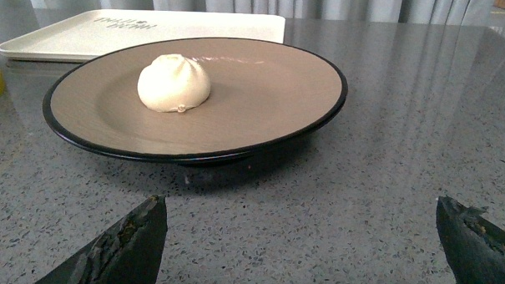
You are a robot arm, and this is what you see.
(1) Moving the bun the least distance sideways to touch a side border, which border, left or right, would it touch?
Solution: left
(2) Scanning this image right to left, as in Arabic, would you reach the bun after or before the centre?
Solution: after
